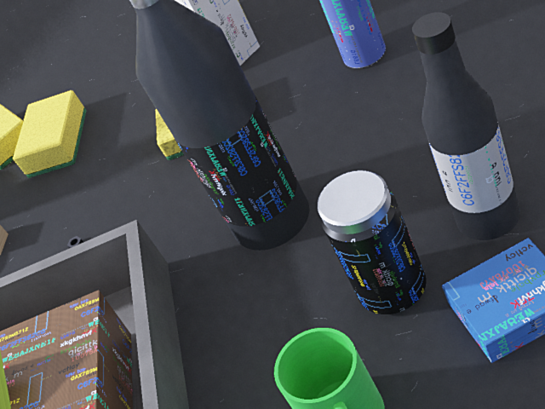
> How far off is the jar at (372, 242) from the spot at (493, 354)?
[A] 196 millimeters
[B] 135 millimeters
B
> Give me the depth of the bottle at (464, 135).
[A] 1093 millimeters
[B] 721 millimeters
B
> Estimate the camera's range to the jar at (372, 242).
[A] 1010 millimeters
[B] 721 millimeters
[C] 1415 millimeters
B
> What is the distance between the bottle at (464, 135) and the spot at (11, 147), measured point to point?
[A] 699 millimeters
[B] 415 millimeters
A
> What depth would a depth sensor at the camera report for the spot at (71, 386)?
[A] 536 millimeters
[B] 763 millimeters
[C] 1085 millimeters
B
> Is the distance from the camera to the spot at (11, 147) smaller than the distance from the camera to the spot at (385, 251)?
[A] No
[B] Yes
A
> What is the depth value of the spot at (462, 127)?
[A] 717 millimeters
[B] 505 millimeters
A
